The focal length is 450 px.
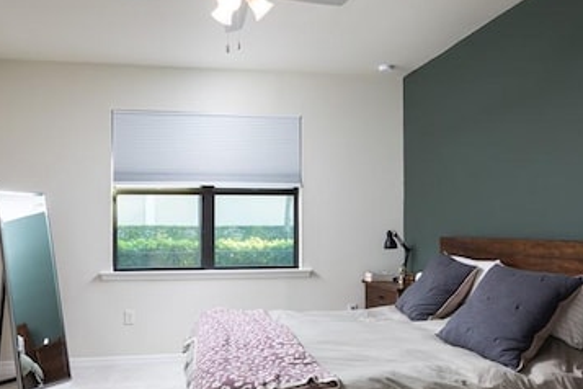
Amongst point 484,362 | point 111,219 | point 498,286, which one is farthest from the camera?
point 111,219

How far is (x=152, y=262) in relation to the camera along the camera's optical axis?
390 cm

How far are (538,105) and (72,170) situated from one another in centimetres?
345

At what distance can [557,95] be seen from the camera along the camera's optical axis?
2.82 metres

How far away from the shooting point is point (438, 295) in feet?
9.65

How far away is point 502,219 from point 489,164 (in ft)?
1.36

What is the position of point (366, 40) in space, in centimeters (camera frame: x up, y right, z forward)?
(113, 54, 362)

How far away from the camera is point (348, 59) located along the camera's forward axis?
4.00 m

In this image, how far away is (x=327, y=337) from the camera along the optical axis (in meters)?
2.40

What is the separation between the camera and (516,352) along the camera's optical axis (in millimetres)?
2027

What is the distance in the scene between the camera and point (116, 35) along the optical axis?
332 cm

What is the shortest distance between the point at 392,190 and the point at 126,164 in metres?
2.46

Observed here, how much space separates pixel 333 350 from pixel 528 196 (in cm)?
169

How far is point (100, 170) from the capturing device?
378 centimetres

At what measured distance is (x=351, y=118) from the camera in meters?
4.39

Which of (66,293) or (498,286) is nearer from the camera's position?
(498,286)

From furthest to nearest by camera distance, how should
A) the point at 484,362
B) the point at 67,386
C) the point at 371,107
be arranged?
1. the point at 371,107
2. the point at 67,386
3. the point at 484,362

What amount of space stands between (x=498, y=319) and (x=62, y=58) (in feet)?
12.1

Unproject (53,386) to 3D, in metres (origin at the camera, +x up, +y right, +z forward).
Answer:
(-1.48, -1.84, 3.14)

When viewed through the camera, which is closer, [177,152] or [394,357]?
[394,357]

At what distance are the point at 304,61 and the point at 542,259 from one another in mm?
2373

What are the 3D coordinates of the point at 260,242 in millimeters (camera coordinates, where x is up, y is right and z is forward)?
(-470, -303, 4152)

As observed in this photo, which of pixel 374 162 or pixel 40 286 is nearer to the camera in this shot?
pixel 40 286
